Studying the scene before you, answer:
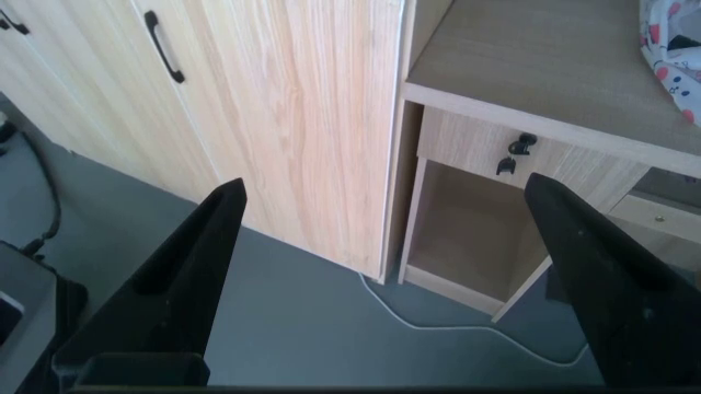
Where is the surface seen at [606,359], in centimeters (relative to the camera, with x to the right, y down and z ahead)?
(6.3, 3.9, 9.2)

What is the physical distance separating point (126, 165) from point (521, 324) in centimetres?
121.1

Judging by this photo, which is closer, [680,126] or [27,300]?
[680,126]

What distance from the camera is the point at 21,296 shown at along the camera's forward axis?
80.0cm

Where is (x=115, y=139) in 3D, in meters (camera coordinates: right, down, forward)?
(-0.627, -0.168, 0.970)

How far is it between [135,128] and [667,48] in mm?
1007

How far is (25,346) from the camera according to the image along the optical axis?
0.745 meters

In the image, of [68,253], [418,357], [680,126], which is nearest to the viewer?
[680,126]

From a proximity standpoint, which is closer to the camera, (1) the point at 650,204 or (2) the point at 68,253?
(1) the point at 650,204

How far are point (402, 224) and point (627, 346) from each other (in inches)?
30.19

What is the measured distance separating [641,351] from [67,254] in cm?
134.5

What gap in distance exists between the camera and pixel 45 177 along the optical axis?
1.233 meters

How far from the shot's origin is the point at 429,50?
52.3cm

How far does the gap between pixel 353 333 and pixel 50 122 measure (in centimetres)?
106.8

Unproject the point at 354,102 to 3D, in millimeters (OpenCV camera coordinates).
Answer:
(3, -147, 536)

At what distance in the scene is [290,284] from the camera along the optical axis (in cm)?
104.1

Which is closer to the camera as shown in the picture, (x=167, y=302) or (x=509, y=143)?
(x=167, y=302)

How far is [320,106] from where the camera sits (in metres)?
0.568

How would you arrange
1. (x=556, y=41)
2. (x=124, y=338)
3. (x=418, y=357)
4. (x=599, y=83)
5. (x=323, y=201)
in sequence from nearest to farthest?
(x=124, y=338) → (x=599, y=83) → (x=556, y=41) → (x=323, y=201) → (x=418, y=357)

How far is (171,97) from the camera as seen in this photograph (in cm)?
71.0

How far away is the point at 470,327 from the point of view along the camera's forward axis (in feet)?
3.209

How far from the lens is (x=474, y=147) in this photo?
532 millimetres

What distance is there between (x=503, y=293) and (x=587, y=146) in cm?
54.4
